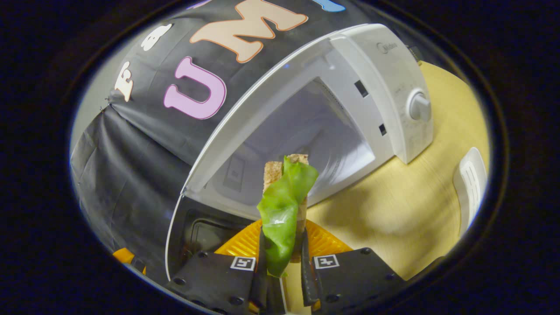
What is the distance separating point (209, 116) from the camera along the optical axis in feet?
1.753

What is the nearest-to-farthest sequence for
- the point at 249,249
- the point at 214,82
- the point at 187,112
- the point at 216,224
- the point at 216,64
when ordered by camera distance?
the point at 249,249, the point at 216,224, the point at 216,64, the point at 214,82, the point at 187,112

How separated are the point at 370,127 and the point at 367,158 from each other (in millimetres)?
88

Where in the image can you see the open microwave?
(385,78)

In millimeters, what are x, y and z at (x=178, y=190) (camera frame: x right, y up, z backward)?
(-553, -179, -596)

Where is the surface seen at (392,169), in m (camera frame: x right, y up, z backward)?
(0.219, -0.018, -0.209)

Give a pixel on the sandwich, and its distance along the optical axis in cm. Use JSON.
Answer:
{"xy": [284, 205], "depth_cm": 10.6}

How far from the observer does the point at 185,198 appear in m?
0.190

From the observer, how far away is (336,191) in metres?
0.275

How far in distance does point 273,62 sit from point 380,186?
52.8cm

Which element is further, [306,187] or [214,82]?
[214,82]

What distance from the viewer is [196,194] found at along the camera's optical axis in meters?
0.211

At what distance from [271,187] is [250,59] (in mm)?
507

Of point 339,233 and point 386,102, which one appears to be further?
point 339,233

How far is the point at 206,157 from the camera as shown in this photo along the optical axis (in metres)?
0.155

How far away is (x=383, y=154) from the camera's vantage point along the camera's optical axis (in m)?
0.200

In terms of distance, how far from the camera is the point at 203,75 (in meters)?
0.378

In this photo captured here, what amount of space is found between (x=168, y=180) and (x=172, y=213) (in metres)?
0.287

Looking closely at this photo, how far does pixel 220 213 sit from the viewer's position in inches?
9.18
